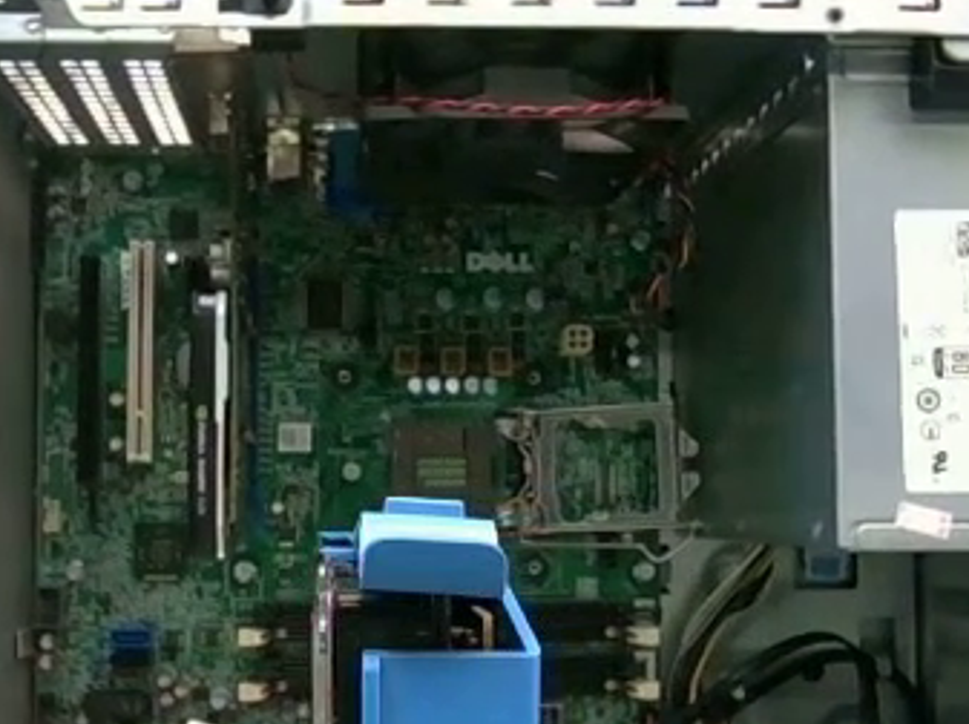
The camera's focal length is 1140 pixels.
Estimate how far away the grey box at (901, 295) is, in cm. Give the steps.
Physical size ≈ 13.8 cm
Edge pixels: (901, 50), (901, 547)
Size in pixels = 547 - 50 = 497 px
Distance = focal length * physical size / size in pixels = 1140 * 13.8 / 497 = 31.7 cm
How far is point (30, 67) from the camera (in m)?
0.363
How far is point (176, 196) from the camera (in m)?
0.451
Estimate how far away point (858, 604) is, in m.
0.457
